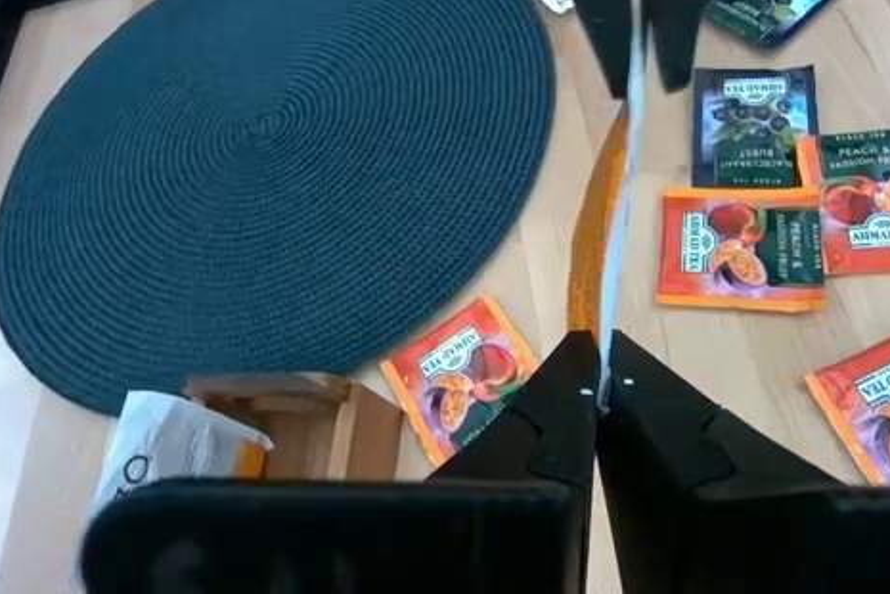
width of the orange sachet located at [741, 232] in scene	0.073 meters
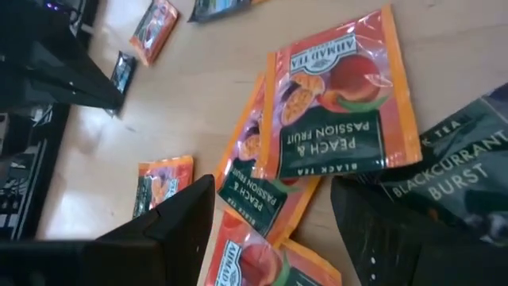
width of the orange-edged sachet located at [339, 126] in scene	0.063 meters
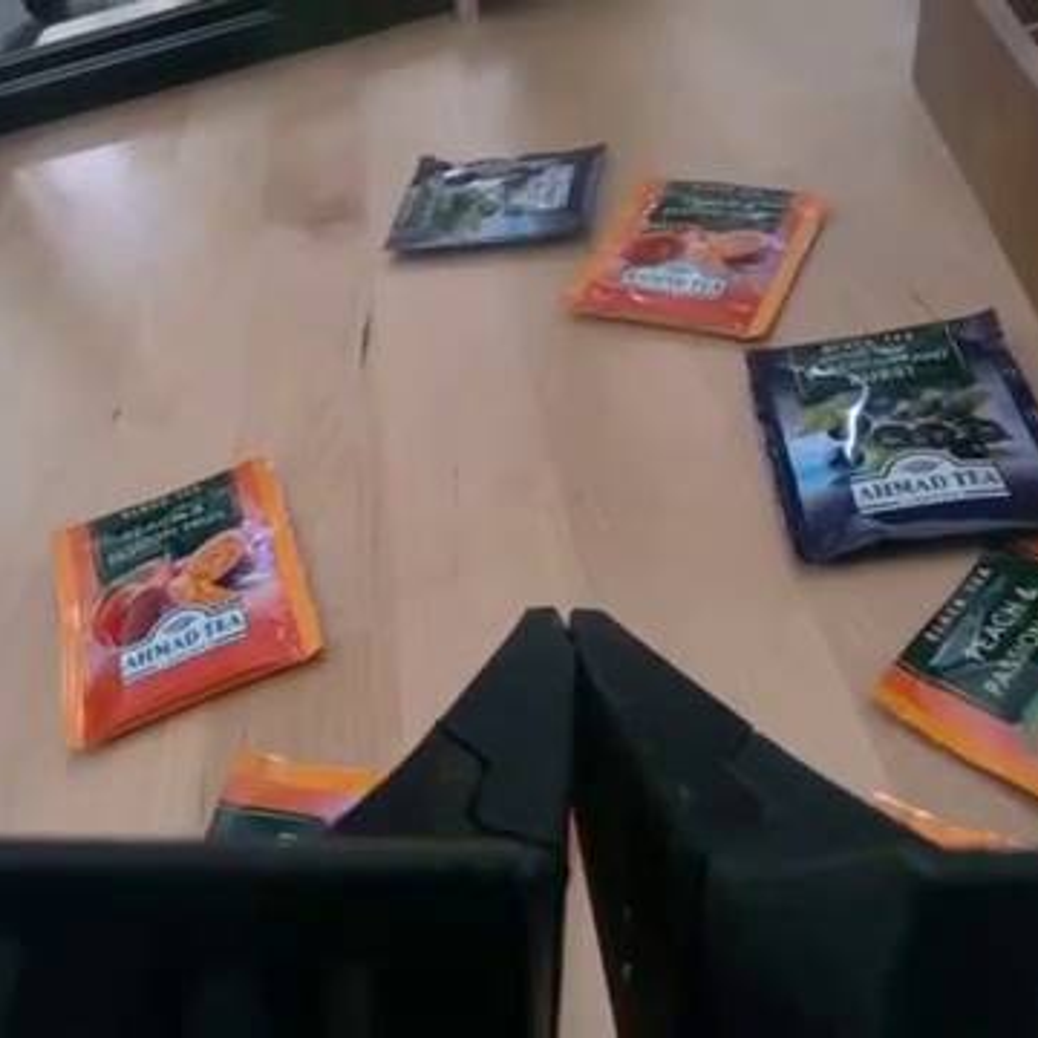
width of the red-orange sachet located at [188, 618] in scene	0.064 meters
